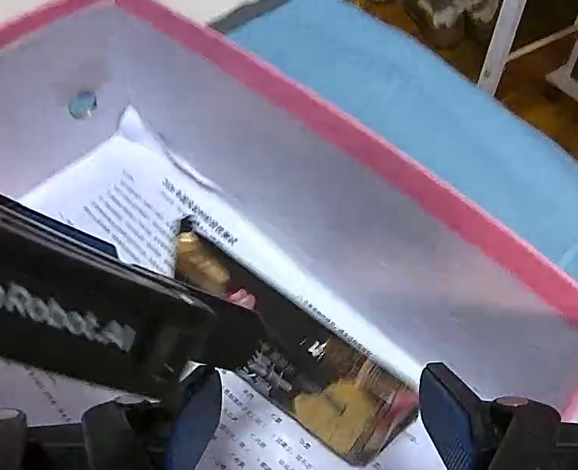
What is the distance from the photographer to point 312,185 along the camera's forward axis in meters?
0.250

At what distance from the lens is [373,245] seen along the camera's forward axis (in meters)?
0.243

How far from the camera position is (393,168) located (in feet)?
0.685

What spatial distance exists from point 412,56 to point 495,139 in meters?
0.103

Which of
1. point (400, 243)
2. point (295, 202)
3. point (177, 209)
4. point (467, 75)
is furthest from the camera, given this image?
point (467, 75)

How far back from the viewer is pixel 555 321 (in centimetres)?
18.8

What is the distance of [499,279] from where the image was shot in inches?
7.84

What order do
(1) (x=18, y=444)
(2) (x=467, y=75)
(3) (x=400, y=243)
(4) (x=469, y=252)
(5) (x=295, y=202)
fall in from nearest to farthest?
1. (1) (x=18, y=444)
2. (4) (x=469, y=252)
3. (3) (x=400, y=243)
4. (5) (x=295, y=202)
5. (2) (x=467, y=75)

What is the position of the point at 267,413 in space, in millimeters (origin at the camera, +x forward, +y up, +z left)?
(252, -80, 10)

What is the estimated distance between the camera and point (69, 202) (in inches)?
12.58

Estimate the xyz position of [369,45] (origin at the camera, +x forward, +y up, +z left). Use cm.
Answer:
(44.0, 15.1, -6.3)

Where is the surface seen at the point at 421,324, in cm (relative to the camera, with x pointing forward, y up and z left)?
(24.9, -4.0, -5.9)

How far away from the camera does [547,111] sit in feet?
3.589

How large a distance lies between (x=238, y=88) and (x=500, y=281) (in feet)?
0.453

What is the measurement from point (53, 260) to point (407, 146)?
12.25 inches

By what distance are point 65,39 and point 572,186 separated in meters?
0.325

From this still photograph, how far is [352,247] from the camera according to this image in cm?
25.5

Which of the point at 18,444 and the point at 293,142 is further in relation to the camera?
the point at 293,142

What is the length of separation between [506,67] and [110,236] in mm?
832

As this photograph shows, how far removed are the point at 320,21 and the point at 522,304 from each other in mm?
342

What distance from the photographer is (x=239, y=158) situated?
11.11 inches

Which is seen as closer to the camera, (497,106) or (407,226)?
(407,226)

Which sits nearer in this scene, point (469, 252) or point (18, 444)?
point (18, 444)
